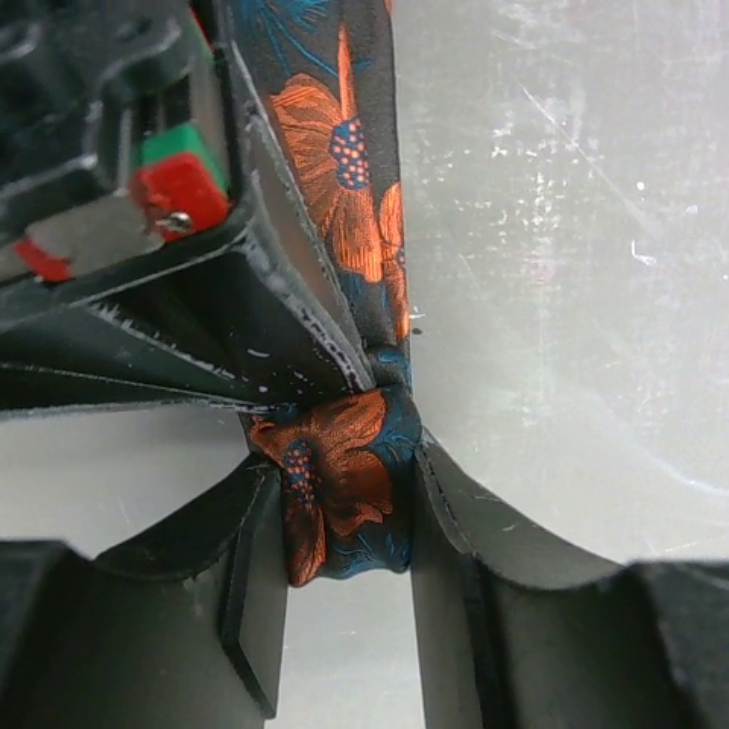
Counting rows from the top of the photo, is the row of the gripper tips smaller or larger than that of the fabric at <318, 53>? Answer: Larger
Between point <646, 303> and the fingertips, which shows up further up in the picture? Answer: Point <646, 303>
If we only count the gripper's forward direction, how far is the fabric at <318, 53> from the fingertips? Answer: 3.7 centimetres
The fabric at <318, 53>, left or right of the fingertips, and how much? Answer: Left: 0.6 centimetres
